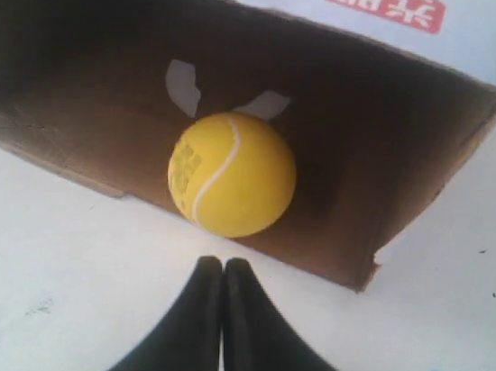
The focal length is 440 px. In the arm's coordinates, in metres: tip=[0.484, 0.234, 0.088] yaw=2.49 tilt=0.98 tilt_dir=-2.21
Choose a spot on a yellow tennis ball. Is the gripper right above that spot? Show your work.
Yellow tennis ball: pixel (233, 174)
Going straight down, the gripper lands at: (221, 355)
Error right in the image ≈ 0.004 m
Error up in the image ≈ 0.049 m
Image right, in the arm's axes = (cos(yaw), sin(yaw)) = (cos(2.49), sin(2.49)) = (-0.795, 0.606)
Image up, in the arm's axes = (-sin(yaw), cos(yaw)) = (-0.606, -0.795)
Move = error right × image right + error up × image up = 0.004 × (-0.795, 0.606) + 0.049 × (-0.606, -0.795) = (-0.033, -0.037) m
Goal = tip + move = (0.484, 0.234) + (-0.033, -0.037) = (0.451, 0.197) m
Length of the move = √((-0.033)² + (-0.037)²) = 0.050 m
Lined up (within 0.02 m)? 0.050 ≥ 0.02, so no
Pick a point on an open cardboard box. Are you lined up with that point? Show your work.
Open cardboard box: pixel (387, 172)
Going straight down, the gripper lands at: (221, 355)
Error right in the image ≈ 0.084 m
Error up in the image ≈ 0.087 m
Image right, in the arm's axes = (cos(yaw), sin(yaw)) = (cos(2.49), sin(2.49)) = (-0.795, 0.606)
Image up, in the arm's axes = (-sin(yaw), cos(yaw)) = (-0.606, -0.795)
Move = error right × image right + error up × image up = 0.084 × (-0.795, 0.606) + 0.087 × (-0.606, -0.795) = (-0.120, -0.018) m
Goal = tip + move = (0.484, 0.234) + (-0.120, -0.018) = (0.364, 0.216) m
Length of the move = √((-0.120)² + (-0.018)²) = 0.121 m
Lined up (within 0.02 m)? 0.121 ≥ 0.02, so no
